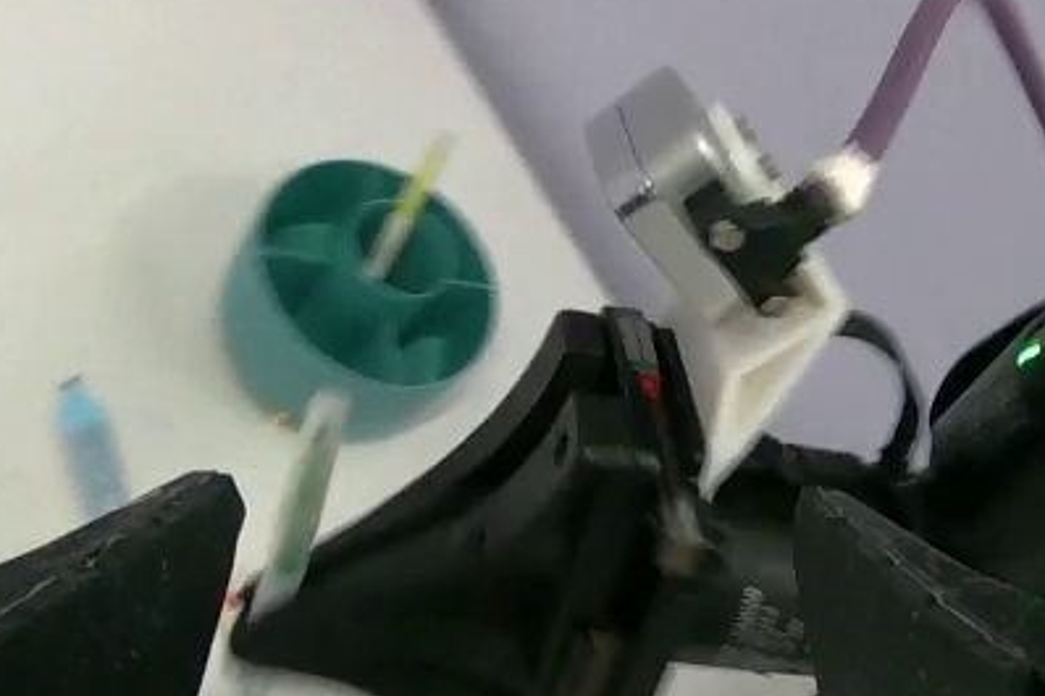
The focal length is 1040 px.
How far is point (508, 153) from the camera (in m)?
0.823
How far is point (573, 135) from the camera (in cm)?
83.9
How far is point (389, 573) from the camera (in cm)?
24.2
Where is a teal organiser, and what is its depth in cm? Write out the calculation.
Pixel: (316, 326)
Edge pixels: (242, 242), (471, 364)
Size in the image = sqrt((471 - 242)^2 + (364 - 242)^2) = 259 px
Real size: about 14.9 cm
Depth = focal length * real size / size in the image = 1040 * 14.9 / 259 = 59.8 cm
